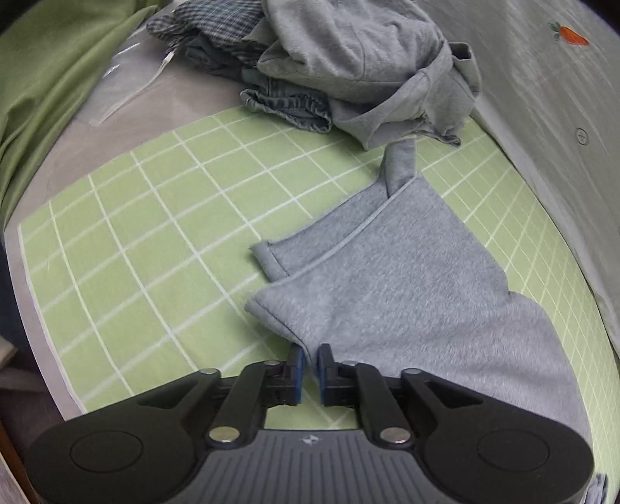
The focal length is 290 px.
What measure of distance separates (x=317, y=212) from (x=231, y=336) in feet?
0.40

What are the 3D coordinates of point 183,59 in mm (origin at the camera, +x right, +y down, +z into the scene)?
(-171, -297, 272)

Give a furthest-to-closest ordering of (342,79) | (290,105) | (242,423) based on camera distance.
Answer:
(290,105) → (342,79) → (242,423)

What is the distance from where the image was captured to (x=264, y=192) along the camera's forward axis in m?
0.23

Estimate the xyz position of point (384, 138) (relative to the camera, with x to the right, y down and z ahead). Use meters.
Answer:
(0.084, -0.163, 0.296)

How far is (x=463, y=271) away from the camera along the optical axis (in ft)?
0.81

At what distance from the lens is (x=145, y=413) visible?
6.1cm

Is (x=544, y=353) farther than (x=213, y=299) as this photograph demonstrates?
Yes

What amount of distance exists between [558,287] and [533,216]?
126 millimetres

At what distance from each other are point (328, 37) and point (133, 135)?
20.6 cm

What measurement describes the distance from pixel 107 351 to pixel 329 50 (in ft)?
0.98

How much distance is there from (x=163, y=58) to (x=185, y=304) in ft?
1.08

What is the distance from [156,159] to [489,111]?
54.2 cm

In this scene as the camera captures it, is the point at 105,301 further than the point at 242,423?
Yes

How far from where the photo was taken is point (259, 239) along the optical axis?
0.21 meters

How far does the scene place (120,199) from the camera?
192 mm

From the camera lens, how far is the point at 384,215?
243 mm

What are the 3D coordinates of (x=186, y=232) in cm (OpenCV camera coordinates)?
(-9.3, -3.6, 19.8)

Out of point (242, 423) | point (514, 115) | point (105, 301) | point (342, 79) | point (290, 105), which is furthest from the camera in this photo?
point (514, 115)

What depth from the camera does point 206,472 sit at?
45mm

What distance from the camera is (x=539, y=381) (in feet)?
0.72

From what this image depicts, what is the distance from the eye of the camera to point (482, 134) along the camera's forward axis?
1.354ft

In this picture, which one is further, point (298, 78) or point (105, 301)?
point (298, 78)
